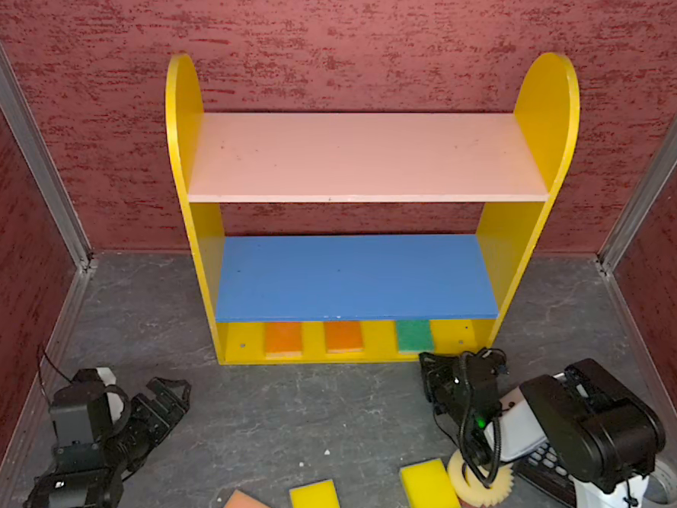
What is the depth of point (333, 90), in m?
0.963
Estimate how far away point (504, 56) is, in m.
0.918
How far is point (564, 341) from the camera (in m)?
1.099
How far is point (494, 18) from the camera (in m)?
0.872
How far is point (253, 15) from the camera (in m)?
0.868
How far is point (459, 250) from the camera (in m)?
1.044
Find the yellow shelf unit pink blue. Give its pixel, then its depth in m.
(273, 301), 0.919 m
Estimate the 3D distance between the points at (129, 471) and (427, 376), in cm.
49.7
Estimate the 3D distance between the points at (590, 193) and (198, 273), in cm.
82.9
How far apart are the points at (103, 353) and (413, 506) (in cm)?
63.8
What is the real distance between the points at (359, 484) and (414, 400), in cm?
18.9
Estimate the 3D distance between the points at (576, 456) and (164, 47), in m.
0.853
